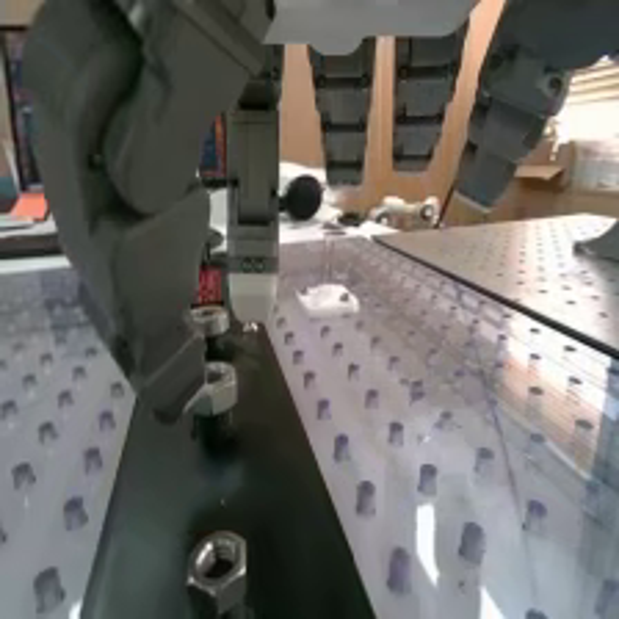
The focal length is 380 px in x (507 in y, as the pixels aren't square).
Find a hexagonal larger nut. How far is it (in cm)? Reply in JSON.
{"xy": [216, 567], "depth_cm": 8.7}
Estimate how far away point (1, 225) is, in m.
1.196
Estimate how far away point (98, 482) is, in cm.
14.2
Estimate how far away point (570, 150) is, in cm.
264.1
